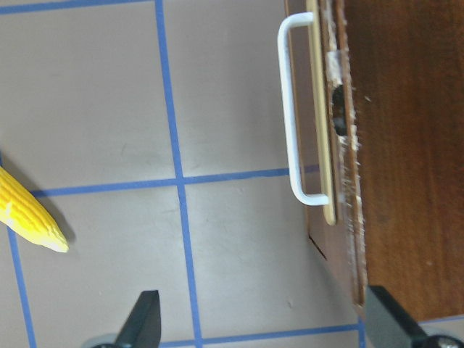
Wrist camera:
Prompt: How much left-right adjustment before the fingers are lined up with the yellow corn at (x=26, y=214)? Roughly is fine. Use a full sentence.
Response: Seen from the wrist camera, the yellow corn at (x=26, y=214) is offset from the fingertips by 11 inches left.

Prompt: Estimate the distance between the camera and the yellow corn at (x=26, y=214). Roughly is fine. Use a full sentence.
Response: As far as I can tell, the yellow corn at (x=26, y=214) is 17 inches from the camera.

